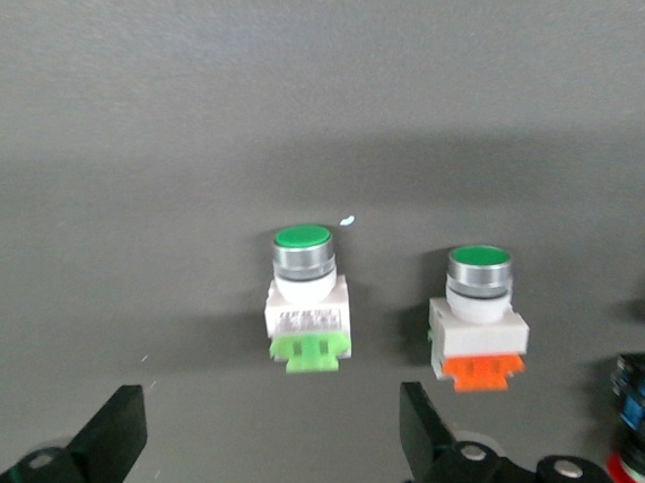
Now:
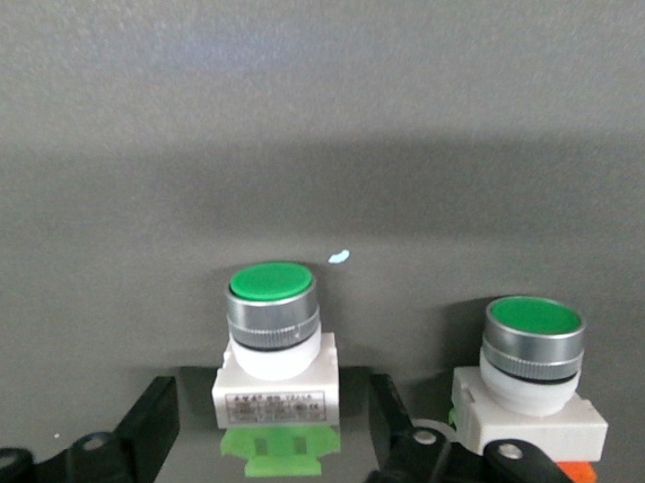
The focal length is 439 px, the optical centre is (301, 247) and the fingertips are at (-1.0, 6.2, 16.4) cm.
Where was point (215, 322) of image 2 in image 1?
[260, 270]
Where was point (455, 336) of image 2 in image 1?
[429, 275]
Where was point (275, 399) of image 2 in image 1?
[307, 315]
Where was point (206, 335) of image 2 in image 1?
[253, 280]
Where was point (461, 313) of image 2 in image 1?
[432, 258]
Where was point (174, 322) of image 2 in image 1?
[231, 271]
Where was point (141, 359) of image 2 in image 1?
[206, 299]
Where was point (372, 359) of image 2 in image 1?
[371, 293]
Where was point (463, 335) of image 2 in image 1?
[434, 274]
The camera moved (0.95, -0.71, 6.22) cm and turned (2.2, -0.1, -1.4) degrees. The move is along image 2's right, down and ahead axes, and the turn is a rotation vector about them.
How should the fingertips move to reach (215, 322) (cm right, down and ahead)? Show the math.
Match in image 1: (260, 270)
Lens distortion: small
With the camera's turn undone = (260, 270) rotated by (-2.2, 0.1, 1.4) degrees = (260, 286)
Parallax in x = 260 - 215 = 45 px
Pixels from centre = 260 - 301 = -41 px
Depth = (focal length × move right - pixels from centre × move ahead) / parallax = (439 × 0.95 - (-41) × 6.22) / 45 = (417.05 - (-255.02)) / 45 = 672.07 / 45 = 14.9 cm
Right of the camera = (x - centre x) × depth / focal length = (215 - 301) × 14.9 / 439 = -2.9 cm
Down from the camera = (y - centre y) × depth / focal length = (322 - 247) × 14.9 / 439 = 2.5 cm
Offset = (right, down, depth) - fingertips = (-2.9, 2.5, 14.9) - (-1.0, 6.2, 16.4) = (-1.9, -3.7, -1.5) cm
Between the fingers? no
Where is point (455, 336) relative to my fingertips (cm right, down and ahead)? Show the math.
Match in image 1: (429, 275)
Lens distortion: small
With the camera's turn undone = (429, 275) rotated by (-2.2, 0.1, 1.4) degrees = (429, 295)
Parallax in y = 295 - 336 = -41 px
Pixels from centre = 295 - 247 = 48 px
Depth = (focal length × move down - pixels from centre × move ahead) / parallax = (439 × (-0.71) - 48 × 6.22) / (-41) = (-311.69 - 298.56) / (-41) = -610.25 / (-41) = 14.9 cm
Right of the camera = (x - centre x) × depth / focal length = (455 - 301) × 14.9 / 439 = 5.2 cm
Down from the camera = (y - centre y) × depth / focal length = (336 - 247) × 14.9 / 439 = 3.0 cm
Offset = (right, down, depth) - fingertips = (5.2, 3.0, 14.9) - (-1.0, 6.2, 16.4) = (6.2, -3.2, -1.5) cm
Between the fingers? no
